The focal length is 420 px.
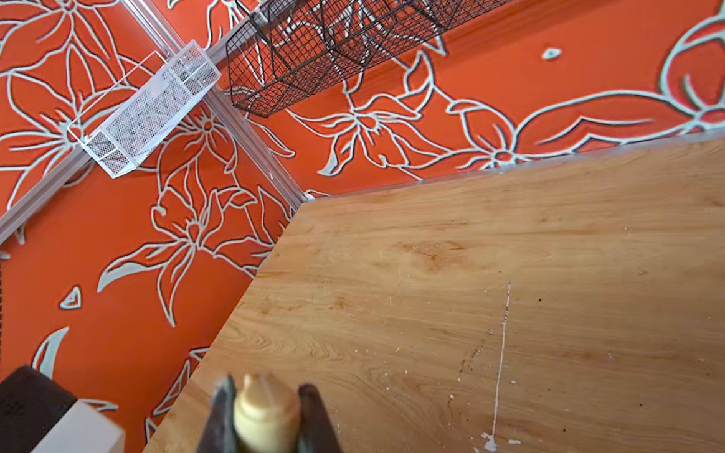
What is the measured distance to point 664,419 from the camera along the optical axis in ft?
1.31

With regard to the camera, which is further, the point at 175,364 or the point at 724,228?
the point at 175,364

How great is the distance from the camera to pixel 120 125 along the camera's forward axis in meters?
0.62

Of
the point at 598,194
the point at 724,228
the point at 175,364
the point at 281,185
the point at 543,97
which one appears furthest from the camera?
the point at 281,185

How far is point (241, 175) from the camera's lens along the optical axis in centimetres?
95.2

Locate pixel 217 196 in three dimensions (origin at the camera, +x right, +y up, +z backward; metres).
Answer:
(-0.329, 0.063, -0.900)

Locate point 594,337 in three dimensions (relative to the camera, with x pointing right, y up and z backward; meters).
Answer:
(0.205, -0.091, -0.464)

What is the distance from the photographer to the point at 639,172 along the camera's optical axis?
56.0 cm

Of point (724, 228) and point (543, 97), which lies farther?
point (543, 97)

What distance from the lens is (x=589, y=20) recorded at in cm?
52.7

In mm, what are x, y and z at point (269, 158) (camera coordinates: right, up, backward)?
(-229, 155, -981)

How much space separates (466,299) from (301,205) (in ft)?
1.78

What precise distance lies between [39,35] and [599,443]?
0.94 metres

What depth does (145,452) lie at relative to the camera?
2.328ft

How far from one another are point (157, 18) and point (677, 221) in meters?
0.88

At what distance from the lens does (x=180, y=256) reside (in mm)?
831

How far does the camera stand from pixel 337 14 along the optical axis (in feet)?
2.04

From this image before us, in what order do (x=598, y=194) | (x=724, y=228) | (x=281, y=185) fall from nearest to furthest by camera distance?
(x=724, y=228), (x=598, y=194), (x=281, y=185)

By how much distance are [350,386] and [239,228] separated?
48.5 cm

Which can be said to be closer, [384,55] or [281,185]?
[384,55]

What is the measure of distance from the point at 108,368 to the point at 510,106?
0.79m

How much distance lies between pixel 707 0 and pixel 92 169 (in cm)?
87.9

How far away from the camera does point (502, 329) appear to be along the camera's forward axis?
519mm
